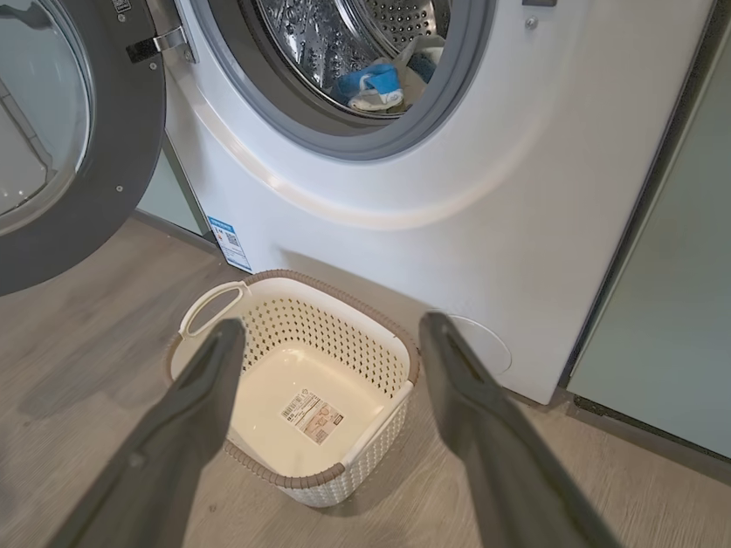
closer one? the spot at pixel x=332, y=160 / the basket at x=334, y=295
spot at pixel x=332, y=160

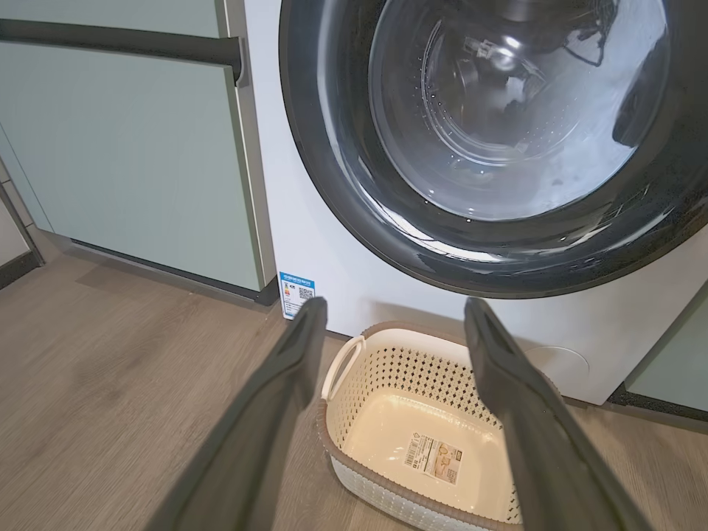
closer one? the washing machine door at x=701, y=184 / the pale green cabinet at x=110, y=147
washing machine door

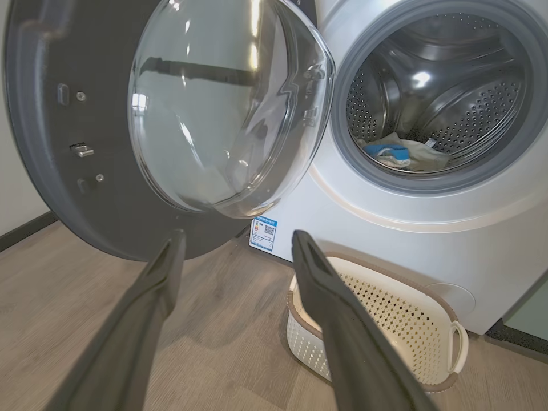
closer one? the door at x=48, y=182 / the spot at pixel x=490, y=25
door at x=48, y=182

